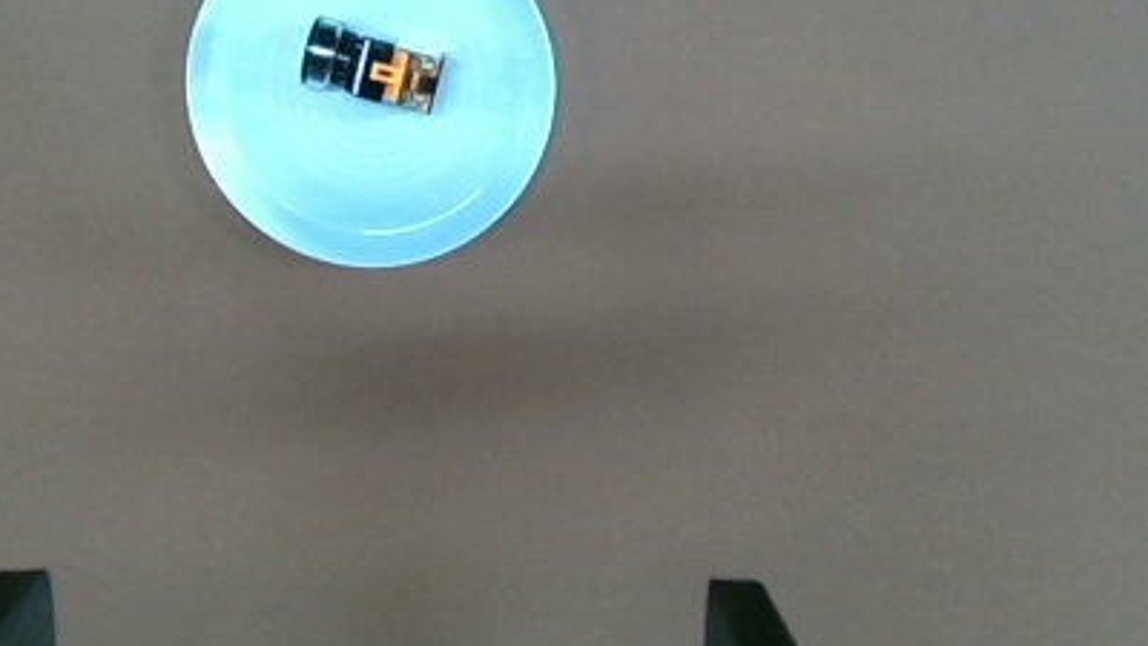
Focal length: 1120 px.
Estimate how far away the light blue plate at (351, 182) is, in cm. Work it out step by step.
Real size: about 18.4 cm
Edge pixels: (187, 83), (555, 83)
Apparent size = 555 - 187 = 368 px
Depth = focal length * real size / apparent size = 1120 * 18.4 / 368 = 56.0 cm
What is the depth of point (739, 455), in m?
0.62
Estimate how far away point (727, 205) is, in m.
0.59
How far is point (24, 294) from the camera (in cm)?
59.4
